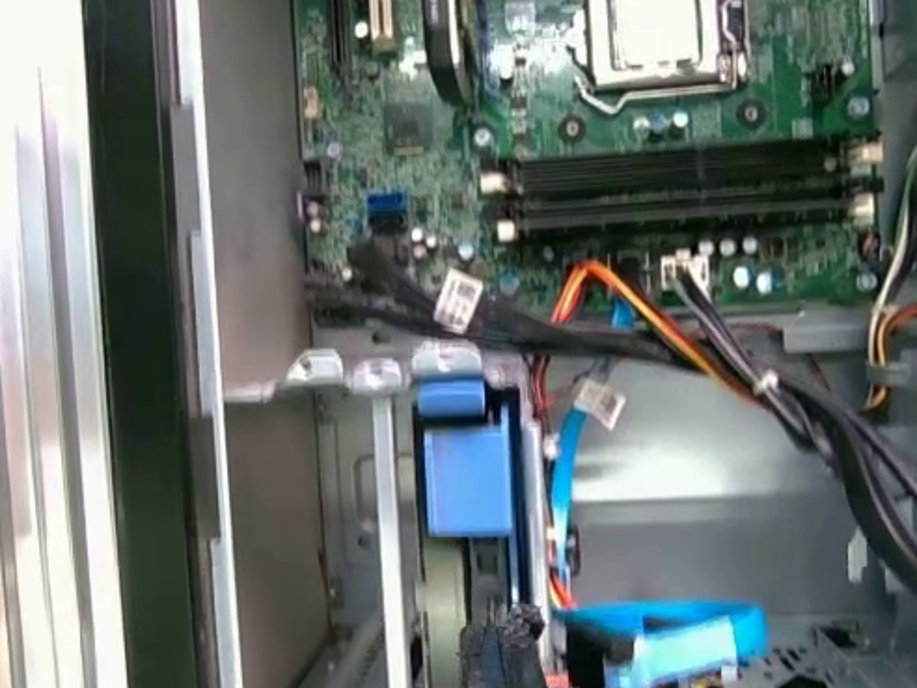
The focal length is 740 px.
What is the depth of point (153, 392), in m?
0.176
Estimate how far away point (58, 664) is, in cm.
37.2
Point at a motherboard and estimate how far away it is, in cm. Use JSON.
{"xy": [541, 92], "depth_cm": 31.7}
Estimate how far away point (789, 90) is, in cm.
30.6
